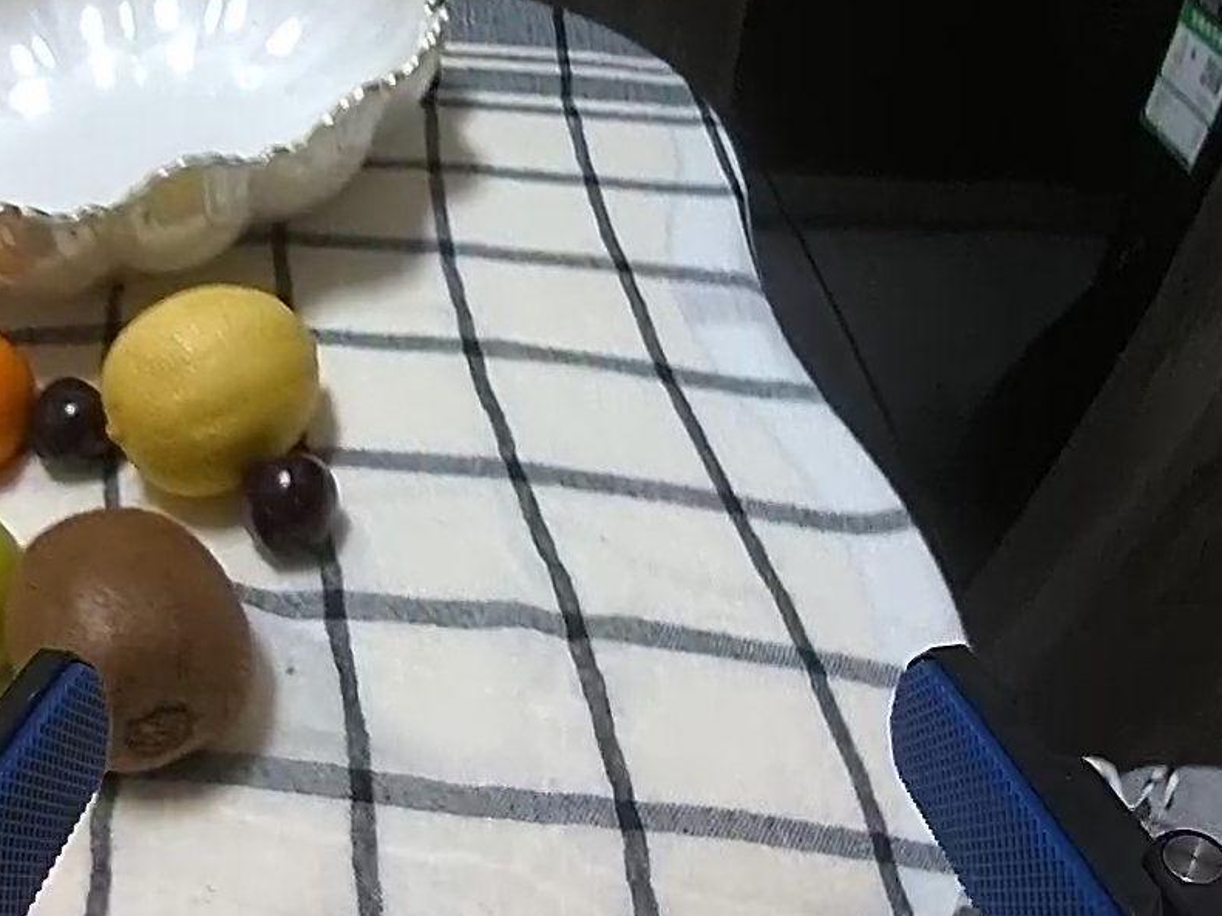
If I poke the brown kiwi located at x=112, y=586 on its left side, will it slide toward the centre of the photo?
Yes

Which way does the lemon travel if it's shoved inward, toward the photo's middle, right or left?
Right

